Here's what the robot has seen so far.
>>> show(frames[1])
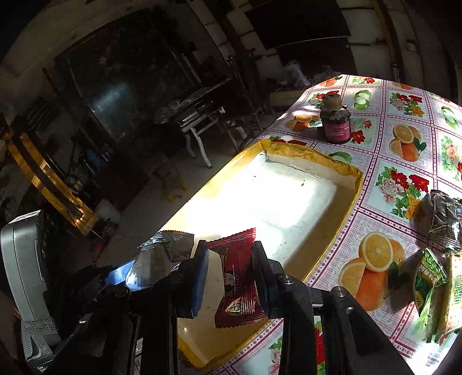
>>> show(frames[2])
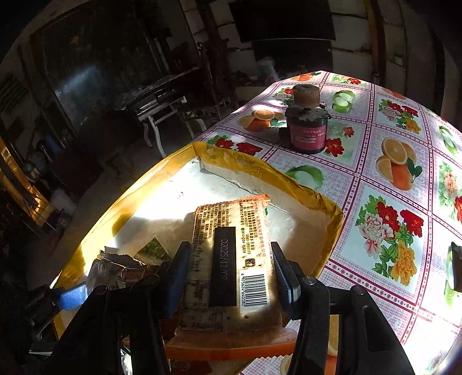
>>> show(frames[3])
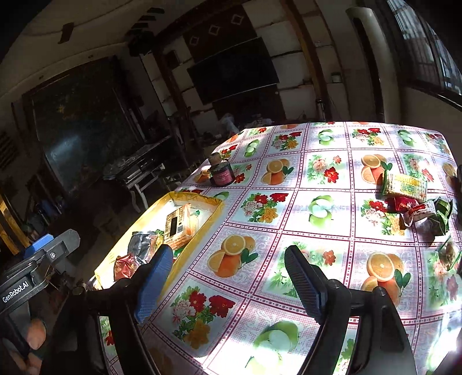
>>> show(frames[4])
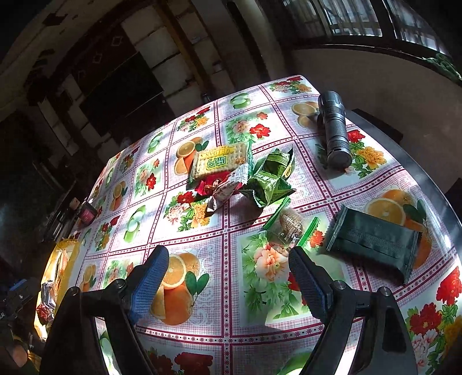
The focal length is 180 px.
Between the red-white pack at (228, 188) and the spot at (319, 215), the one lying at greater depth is the red-white pack at (228, 188).
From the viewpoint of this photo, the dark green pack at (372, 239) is 0.11 m away.
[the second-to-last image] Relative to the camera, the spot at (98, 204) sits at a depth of 2.31 m.
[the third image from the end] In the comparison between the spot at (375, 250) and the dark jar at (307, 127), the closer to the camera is the spot at (375, 250).
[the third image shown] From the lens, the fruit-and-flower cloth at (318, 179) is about 0.36 m away.
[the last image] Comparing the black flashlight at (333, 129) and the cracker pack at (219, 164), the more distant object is the cracker pack.
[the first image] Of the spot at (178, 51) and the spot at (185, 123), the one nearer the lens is the spot at (185, 123).
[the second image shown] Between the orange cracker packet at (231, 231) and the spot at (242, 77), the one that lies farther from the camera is the spot at (242, 77).
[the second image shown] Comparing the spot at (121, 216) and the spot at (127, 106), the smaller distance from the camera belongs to the spot at (121, 216).
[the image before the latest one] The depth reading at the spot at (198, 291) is 0.25 m.
